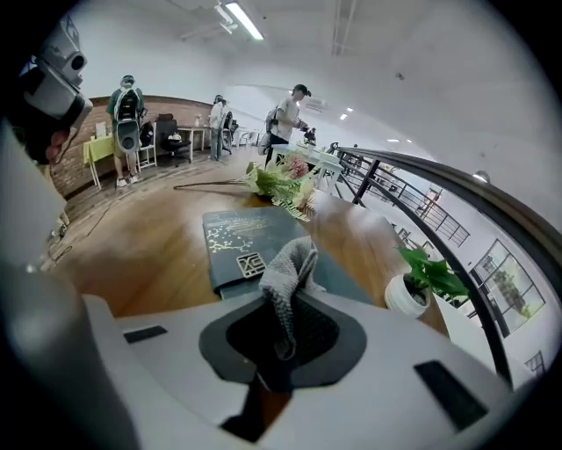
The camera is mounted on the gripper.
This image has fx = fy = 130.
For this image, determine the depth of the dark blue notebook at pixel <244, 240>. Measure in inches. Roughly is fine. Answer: 6
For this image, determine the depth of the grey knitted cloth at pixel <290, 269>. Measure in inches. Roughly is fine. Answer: 4
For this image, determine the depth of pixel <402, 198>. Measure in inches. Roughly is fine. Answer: 135
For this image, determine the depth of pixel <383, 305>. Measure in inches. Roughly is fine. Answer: 5
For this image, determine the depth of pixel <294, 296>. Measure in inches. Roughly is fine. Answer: 4
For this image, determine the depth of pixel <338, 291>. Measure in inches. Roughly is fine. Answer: 5
